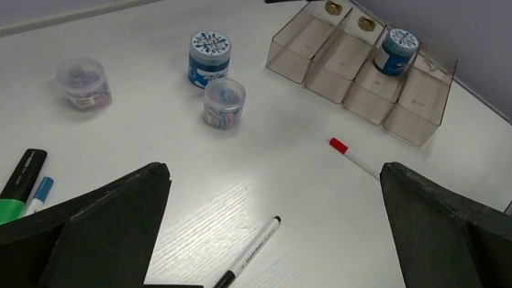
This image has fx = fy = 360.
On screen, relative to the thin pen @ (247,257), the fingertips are higher.
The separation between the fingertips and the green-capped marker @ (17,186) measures 15.4 in.
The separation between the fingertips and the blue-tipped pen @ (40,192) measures 15.0 in.
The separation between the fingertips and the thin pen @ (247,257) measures 11.9 in.
